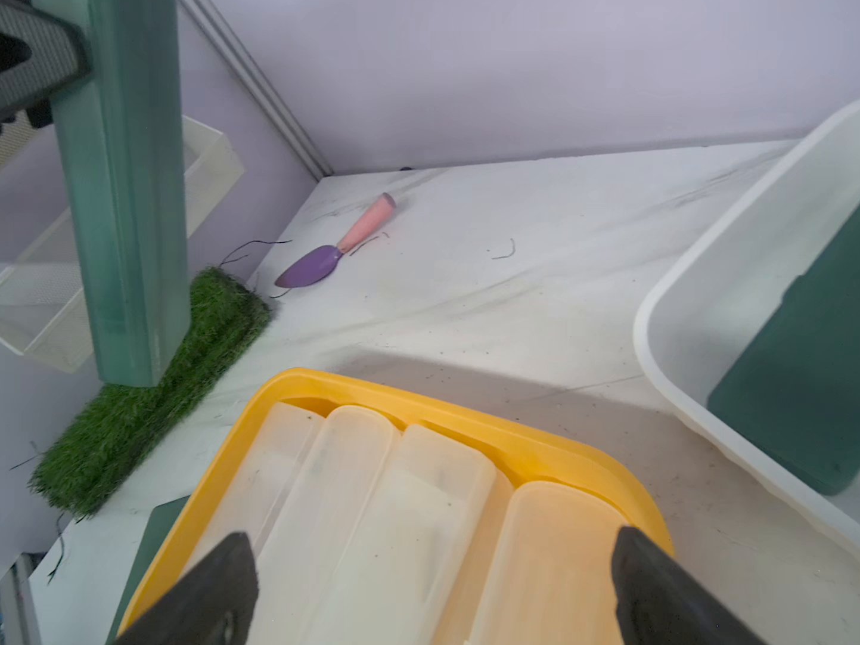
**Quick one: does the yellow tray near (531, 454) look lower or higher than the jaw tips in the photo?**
higher

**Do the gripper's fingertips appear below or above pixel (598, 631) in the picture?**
above

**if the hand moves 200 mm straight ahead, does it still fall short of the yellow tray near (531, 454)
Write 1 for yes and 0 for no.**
0

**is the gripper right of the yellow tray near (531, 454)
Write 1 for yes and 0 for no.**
0

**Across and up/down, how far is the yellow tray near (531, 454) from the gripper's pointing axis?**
right by 62 mm, then down by 87 mm

